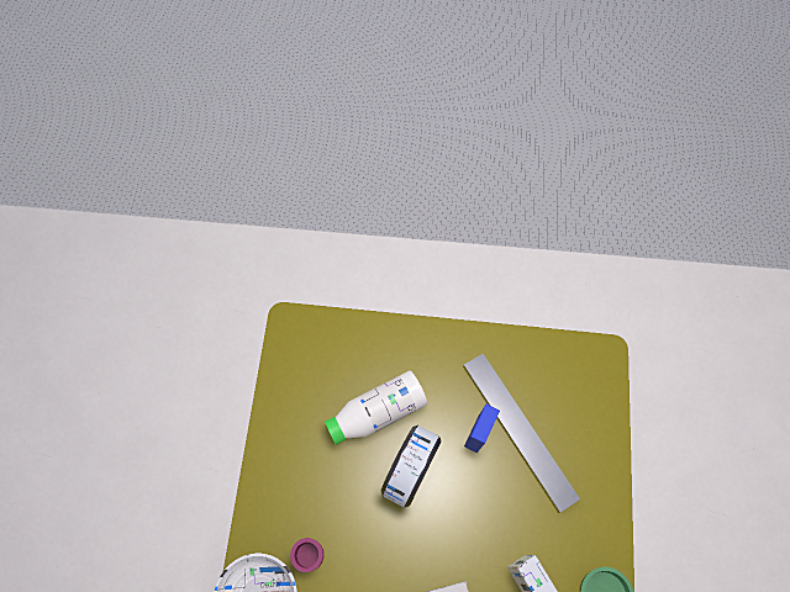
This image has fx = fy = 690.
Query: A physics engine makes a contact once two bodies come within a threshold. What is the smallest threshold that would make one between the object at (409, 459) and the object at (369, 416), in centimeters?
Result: 2.0 centimeters
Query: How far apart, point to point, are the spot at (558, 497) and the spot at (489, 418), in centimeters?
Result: 12.7 centimeters
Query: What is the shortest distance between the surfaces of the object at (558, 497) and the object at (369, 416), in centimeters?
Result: 6.4 centimeters
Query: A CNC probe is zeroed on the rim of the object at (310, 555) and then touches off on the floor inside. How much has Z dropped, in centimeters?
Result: 2.2 centimeters
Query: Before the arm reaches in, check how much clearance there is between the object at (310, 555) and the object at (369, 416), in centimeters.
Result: 10.2 centimeters
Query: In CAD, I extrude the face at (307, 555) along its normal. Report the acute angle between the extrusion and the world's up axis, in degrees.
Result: 0 degrees
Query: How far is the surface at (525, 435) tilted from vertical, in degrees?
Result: 90 degrees
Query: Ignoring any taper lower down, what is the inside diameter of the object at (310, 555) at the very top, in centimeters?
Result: 2.6 centimeters
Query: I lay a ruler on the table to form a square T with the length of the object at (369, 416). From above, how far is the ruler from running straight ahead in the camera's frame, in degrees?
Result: 28 degrees
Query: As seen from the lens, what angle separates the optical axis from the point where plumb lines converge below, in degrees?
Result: 21 degrees
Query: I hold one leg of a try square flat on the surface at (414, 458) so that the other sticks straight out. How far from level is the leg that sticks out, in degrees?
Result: 86 degrees
